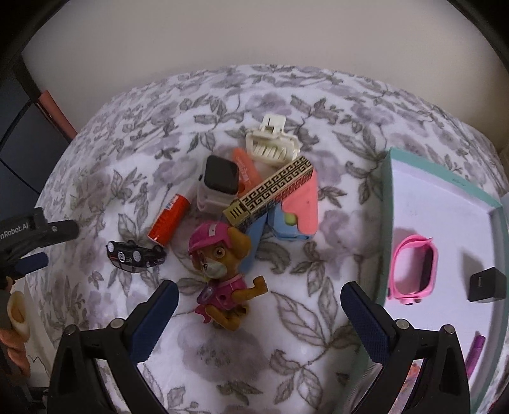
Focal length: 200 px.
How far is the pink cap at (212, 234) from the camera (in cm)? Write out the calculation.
Actual size ≈ 2.6 cm
Opposite edges: (189, 239), (227, 232)
Apparent size = √((227 - 189)² + (239 - 232)²) = 39 px
Distance from the camera = focal length · actual size / apparent size = 200 · 2.6 / 39 = 13.3 cm
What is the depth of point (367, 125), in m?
0.21
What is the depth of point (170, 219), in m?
0.17
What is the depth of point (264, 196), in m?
0.14
